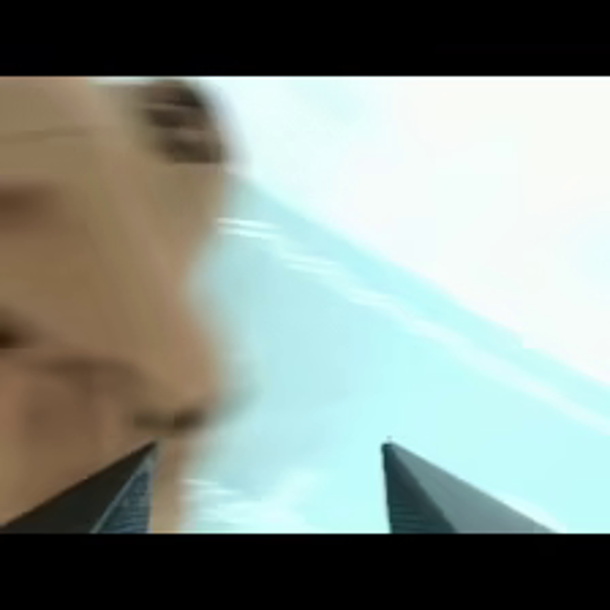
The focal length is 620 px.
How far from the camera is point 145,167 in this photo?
0.911ft

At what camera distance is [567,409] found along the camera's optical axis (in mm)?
339

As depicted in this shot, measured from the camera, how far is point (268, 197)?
0.950 feet

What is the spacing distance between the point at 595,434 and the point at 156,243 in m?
0.257

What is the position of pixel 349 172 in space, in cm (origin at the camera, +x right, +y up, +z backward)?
(4.0, 7.8, -29.3)

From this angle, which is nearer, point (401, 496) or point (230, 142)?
point (401, 496)

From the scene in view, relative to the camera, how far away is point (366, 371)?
12.49 inches

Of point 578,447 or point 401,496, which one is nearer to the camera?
point 401,496

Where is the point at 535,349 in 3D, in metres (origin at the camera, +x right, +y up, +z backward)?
(0.142, -0.005, -0.328)

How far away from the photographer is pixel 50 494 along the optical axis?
298 millimetres

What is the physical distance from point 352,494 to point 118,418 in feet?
0.421

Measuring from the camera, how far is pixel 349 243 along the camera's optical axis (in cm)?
30.1

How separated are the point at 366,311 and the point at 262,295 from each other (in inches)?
2.08

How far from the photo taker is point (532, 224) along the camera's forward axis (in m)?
0.312

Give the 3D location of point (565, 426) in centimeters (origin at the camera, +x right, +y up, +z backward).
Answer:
(16.4, -4.7, -34.1)

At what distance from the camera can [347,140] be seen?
289 mm

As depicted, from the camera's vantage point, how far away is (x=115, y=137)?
0.272 meters

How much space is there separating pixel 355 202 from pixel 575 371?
0.153m

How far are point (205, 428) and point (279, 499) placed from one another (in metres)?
0.056

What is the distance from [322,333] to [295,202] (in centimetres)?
6.5
